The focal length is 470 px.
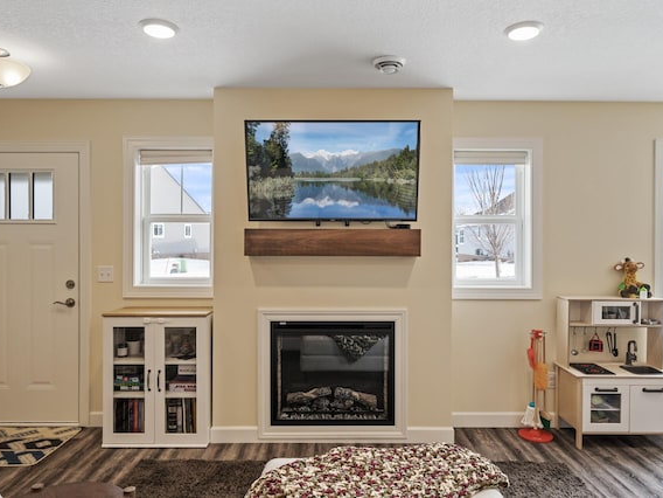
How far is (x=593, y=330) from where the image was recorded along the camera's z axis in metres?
3.63

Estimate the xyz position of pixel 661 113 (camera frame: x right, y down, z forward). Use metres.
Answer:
(2.58, -1.05, 3.65)

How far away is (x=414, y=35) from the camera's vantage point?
251 centimetres

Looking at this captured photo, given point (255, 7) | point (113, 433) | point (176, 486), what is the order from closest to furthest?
point (255, 7) < point (176, 486) < point (113, 433)

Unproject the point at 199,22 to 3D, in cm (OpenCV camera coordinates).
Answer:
(-66, -113, 237)

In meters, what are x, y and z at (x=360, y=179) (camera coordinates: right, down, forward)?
(0.20, -0.48, 3.28)

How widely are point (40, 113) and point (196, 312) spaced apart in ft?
6.64

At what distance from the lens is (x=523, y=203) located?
375cm

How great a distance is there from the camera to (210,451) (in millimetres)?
3204

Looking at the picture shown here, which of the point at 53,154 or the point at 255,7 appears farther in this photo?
the point at 53,154

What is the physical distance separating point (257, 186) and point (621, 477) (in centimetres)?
296

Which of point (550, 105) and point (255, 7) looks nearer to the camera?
point (255, 7)

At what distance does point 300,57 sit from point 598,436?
132 inches

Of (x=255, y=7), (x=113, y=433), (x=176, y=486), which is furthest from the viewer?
(x=113, y=433)

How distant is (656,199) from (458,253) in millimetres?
1572

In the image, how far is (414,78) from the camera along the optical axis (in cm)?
315

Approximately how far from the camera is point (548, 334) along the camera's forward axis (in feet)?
12.0

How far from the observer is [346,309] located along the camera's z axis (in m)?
3.33

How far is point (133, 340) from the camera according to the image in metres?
3.33

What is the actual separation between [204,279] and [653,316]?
3441 mm

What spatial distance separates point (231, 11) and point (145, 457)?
2.76 metres

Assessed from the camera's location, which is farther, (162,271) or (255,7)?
(162,271)

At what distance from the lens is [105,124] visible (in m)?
3.69
